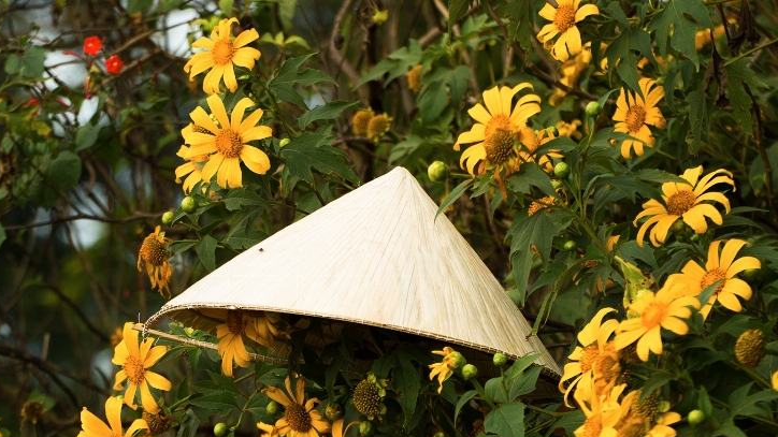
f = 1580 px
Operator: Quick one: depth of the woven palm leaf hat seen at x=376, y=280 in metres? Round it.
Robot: 1.5 m
